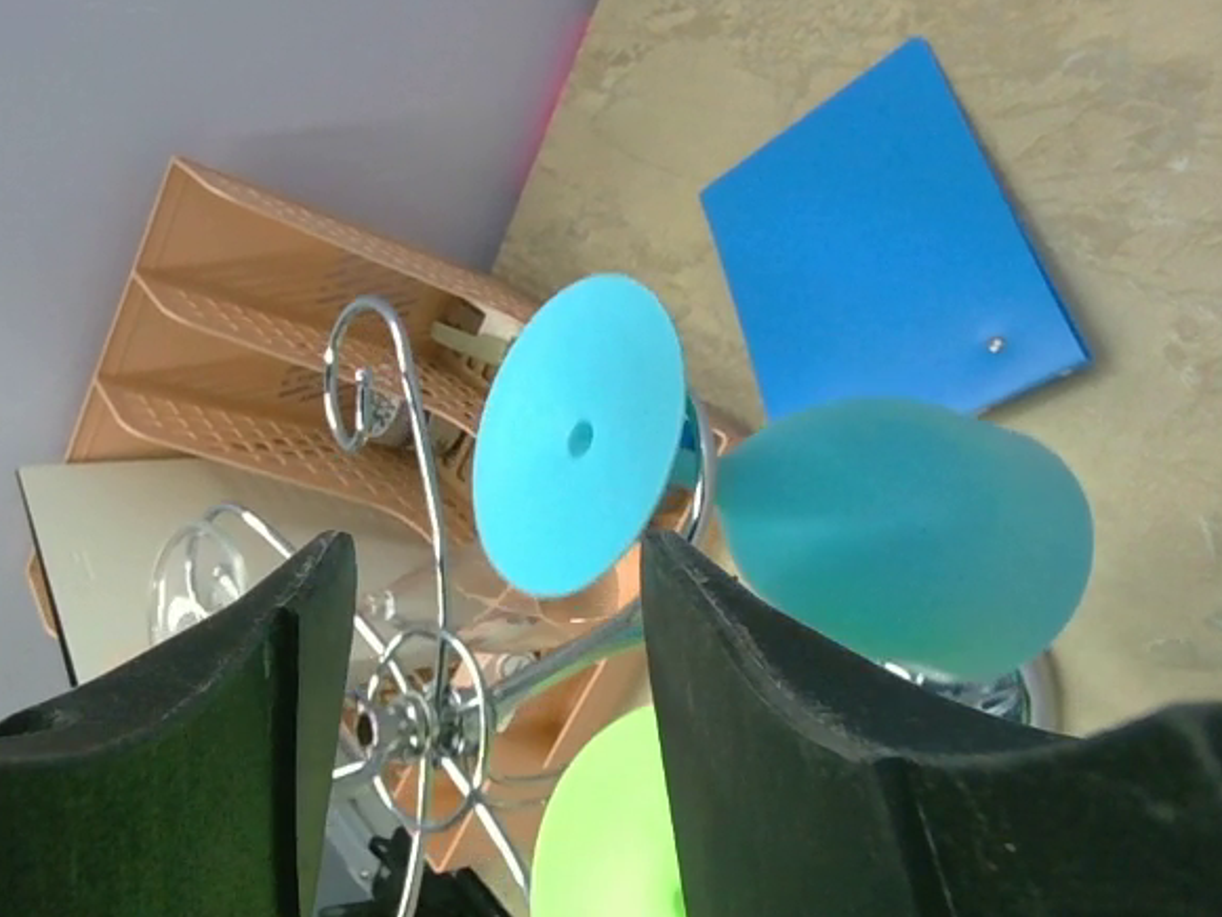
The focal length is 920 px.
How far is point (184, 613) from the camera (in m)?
0.32
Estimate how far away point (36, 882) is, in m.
0.05
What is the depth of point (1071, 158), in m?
0.46
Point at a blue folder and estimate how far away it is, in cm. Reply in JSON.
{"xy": [894, 299], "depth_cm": 49.7}
